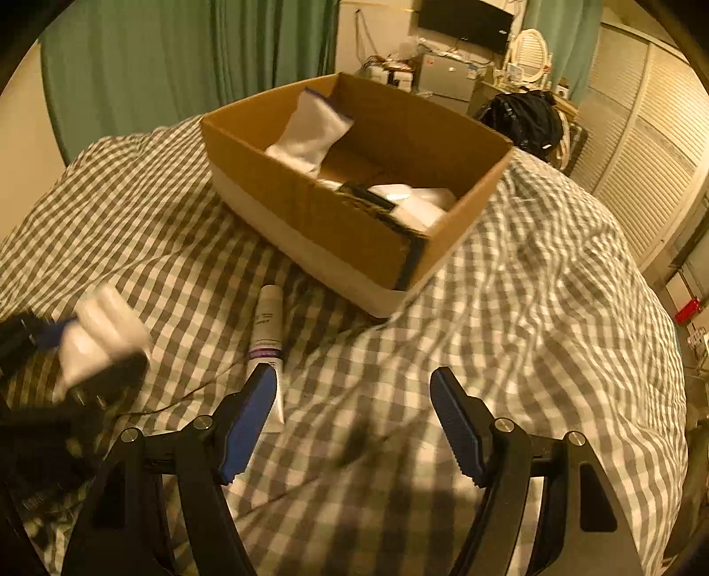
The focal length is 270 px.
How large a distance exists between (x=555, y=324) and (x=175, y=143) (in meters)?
0.60

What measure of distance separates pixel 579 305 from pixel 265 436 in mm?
291

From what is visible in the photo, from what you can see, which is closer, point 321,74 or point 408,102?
point 408,102

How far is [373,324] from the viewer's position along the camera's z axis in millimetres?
212

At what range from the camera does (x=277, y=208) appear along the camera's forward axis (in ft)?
0.59

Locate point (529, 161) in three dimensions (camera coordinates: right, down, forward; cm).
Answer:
(34.1, -25.9, 40.5)

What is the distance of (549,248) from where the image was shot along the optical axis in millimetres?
251

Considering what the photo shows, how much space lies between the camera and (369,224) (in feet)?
0.44

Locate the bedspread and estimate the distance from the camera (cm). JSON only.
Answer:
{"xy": [532, 310], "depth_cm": 21.4}

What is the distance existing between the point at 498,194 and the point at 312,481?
0.36 m

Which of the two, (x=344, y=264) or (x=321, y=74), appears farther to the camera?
(x=321, y=74)

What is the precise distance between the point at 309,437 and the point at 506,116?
4.687 feet

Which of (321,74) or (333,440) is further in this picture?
(321,74)

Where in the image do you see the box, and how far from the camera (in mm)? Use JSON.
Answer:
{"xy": [336, 222], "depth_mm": 148}

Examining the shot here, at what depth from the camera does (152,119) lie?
0.86m

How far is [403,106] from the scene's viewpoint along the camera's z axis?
24.5 centimetres

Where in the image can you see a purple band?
(266,353)

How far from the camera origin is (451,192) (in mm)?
273

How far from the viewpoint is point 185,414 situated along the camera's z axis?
0.16 metres

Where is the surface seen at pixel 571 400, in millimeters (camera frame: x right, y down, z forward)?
(130, 63, 116)
